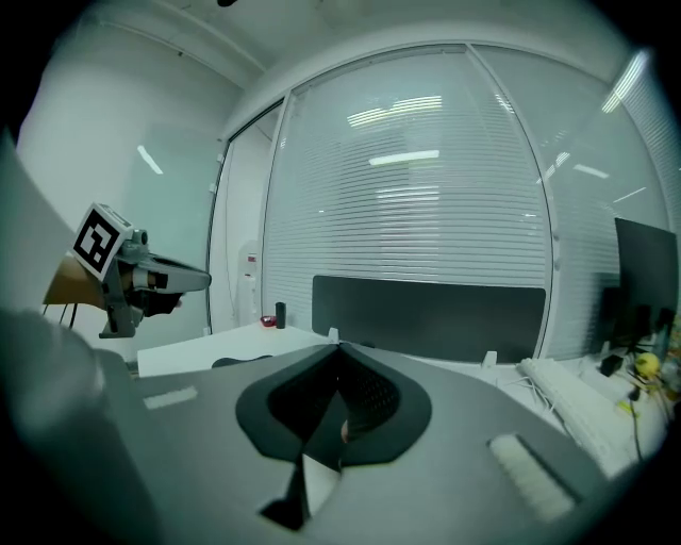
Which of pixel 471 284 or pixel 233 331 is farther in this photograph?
pixel 233 331

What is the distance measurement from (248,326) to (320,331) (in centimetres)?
35.2

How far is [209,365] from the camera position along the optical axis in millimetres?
341

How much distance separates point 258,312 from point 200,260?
0.993m

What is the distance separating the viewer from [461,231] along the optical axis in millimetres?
426

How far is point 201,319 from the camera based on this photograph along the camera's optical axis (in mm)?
1241

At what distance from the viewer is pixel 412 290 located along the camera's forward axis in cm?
46.0

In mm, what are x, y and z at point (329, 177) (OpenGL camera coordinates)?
(-46, 386, -648)

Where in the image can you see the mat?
(239, 361)

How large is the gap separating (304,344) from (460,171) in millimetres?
815

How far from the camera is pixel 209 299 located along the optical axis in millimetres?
1304

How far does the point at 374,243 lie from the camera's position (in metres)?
0.556

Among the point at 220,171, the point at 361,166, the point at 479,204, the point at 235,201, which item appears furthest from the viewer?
the point at 235,201

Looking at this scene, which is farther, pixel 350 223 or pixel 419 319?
pixel 350 223

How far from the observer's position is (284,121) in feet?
2.696

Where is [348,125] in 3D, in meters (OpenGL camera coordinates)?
(0.039, 0.658, -0.610)

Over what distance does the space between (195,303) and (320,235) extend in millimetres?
1477

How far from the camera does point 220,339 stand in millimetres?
504
